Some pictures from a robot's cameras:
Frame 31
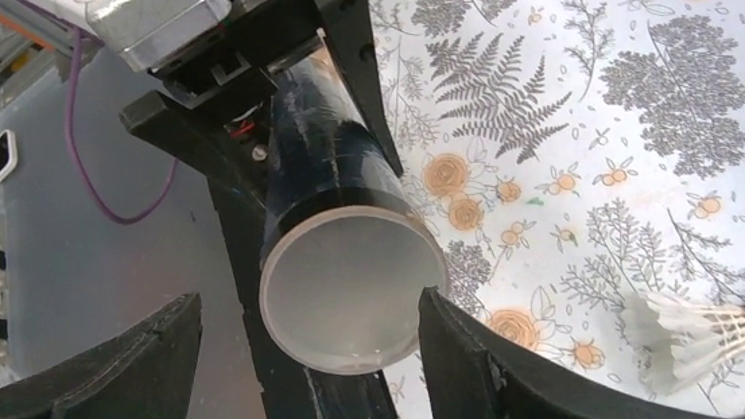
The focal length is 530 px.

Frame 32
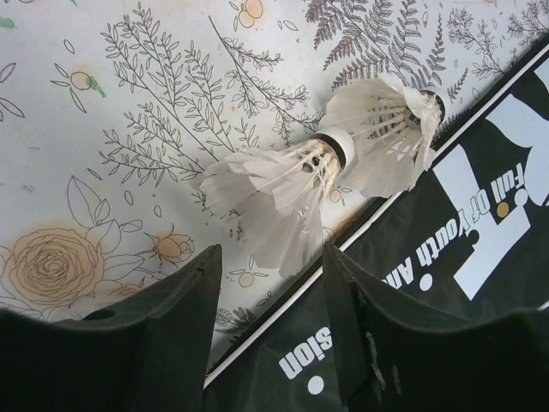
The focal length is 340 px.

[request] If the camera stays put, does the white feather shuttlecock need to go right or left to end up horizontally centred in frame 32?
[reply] left
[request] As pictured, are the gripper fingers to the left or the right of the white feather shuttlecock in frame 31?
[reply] left
